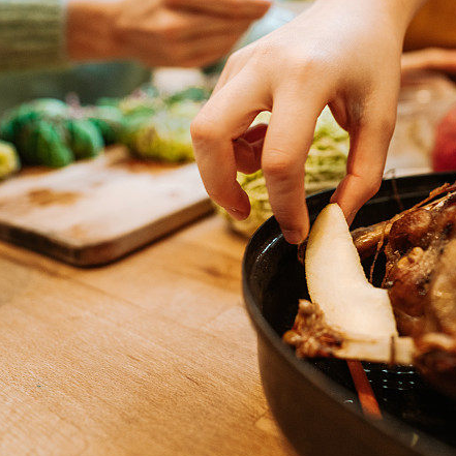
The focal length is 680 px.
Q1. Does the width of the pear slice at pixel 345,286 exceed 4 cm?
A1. No.

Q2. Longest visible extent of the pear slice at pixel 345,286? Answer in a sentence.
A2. My estimate is 8.1 cm.

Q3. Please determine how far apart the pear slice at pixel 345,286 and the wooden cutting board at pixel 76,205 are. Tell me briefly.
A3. Roughly 33.6 cm in a straight line.

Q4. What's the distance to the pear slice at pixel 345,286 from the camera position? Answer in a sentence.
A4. It's roughly 34.3 cm from the lens.

